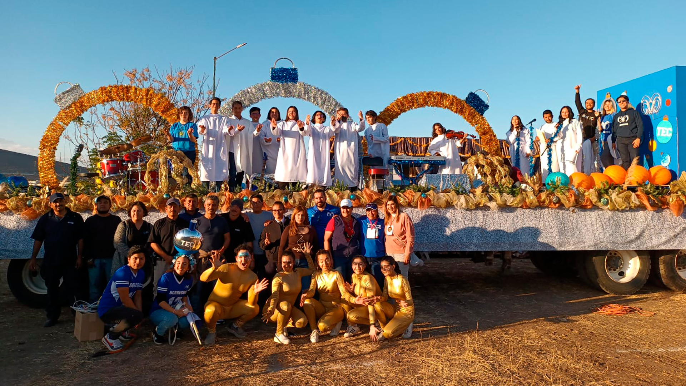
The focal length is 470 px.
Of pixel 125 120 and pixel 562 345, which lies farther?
pixel 125 120

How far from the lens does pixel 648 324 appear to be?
5246mm

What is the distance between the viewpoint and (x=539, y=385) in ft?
11.4

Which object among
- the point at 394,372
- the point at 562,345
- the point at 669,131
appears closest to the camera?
the point at 394,372

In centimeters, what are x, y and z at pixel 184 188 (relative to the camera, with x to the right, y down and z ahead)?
(-211, -5, 621)

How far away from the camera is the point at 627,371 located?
3830 millimetres

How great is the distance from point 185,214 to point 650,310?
589 centimetres

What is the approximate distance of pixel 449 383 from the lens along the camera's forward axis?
11.6 feet

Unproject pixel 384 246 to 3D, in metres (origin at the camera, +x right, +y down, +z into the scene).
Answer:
(0.47, 0.61, 5.28)

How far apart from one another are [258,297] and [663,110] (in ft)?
31.3

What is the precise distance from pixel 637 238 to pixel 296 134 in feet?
18.0

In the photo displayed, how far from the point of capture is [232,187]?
7965 millimetres

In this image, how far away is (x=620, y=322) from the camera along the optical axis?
5332 mm

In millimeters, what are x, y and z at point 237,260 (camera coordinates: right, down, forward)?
(-1060, 670, 4656)

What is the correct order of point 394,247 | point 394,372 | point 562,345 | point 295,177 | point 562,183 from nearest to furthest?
point 394,372
point 562,345
point 394,247
point 562,183
point 295,177

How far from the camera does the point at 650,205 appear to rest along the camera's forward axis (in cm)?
663

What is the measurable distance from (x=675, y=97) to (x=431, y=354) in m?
8.73

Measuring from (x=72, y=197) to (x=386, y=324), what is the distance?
167 inches

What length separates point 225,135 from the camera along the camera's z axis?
7.87 m

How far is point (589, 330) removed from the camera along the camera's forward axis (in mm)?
4973

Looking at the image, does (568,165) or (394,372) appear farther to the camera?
(568,165)

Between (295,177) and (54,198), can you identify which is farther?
(295,177)

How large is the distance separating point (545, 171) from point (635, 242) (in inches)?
134
